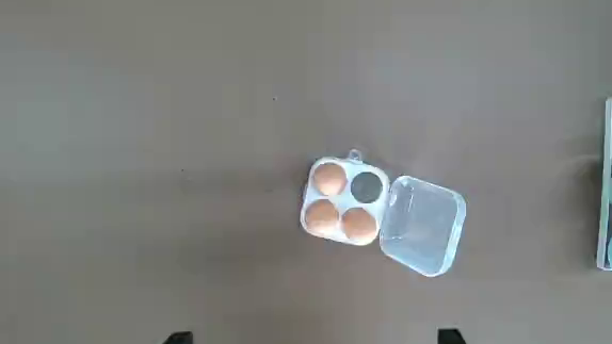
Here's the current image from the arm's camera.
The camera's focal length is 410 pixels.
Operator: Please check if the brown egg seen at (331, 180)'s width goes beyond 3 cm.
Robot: yes
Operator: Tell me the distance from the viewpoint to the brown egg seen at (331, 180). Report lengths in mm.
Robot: It's roughly 499 mm from the lens.
